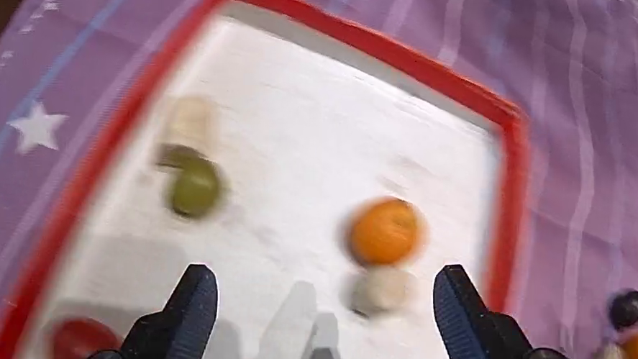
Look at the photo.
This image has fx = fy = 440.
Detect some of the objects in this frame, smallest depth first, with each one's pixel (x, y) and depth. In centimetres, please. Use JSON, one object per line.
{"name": "green fruit", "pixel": [196, 188], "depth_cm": 19.2}
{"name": "orange fruit", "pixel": [387, 231], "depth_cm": 19.7}
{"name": "beige wooden block", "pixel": [190, 128], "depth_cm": 19.7}

